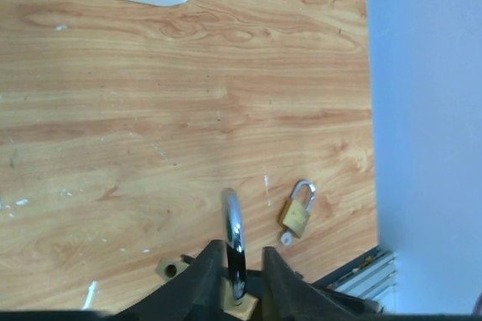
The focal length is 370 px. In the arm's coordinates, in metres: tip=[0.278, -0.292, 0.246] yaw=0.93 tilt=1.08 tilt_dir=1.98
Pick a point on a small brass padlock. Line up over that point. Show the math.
Small brass padlock: at (296, 212)
Going straight down, the gripper lands at: (63, 224)
Error right in the picture ≈ 0.305 m
Error up in the picture ≈ 0.011 m
Picture right, in the arm's axes = (cos(yaw), sin(yaw)) = (cos(0.93), sin(0.93)) = (0.598, 0.802)
Picture up, in the arm's axes = (-sin(yaw), cos(yaw)) = (-0.802, 0.598)
Move = error right × picture right + error up × picture up = 0.305 × (0.598, 0.802) + 0.011 × (-0.802, 0.598) = (0.174, 0.251) m
Target = tip + move = (0.278, -0.292) + (0.174, 0.251) = (0.452, -0.041) m
Length of the move = √(0.174² + 0.251²) = 0.305 m
Lined up before moving (within 0.02 m)? 0.305 ≥ 0.02, so no
